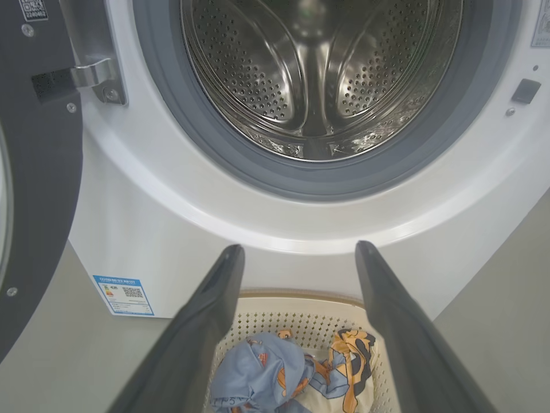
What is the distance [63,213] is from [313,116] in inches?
17.93

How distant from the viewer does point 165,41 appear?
0.222 metres

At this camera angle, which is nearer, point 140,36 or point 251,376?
point 140,36

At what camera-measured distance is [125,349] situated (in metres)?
0.475

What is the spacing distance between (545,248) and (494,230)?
0.650m

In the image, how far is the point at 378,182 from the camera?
31.7 centimetres

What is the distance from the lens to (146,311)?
48.2cm

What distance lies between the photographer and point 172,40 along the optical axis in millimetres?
222

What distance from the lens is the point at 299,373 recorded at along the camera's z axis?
1.207 feet

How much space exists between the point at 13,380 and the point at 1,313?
34.1cm

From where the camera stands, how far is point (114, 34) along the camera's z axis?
219 mm

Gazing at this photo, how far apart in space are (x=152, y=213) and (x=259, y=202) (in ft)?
0.392

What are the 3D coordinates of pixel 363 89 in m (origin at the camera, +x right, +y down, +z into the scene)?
(0.172, -0.230, 0.533)

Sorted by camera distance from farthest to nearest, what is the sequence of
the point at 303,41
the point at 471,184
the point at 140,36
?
the point at 303,41 > the point at 471,184 > the point at 140,36

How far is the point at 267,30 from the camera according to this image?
47.5 centimetres

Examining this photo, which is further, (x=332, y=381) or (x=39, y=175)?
(x=332, y=381)

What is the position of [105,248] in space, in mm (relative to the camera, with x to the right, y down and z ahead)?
(-212, 53, 379)

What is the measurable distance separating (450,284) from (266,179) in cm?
34.4

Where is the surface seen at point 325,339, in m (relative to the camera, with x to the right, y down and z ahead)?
(0.083, 0.220, 0.468)

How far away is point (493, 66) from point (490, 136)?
0.075m

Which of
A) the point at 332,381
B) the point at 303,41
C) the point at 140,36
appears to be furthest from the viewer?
the point at 303,41

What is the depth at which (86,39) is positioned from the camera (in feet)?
0.689

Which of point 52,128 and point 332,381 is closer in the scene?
point 52,128
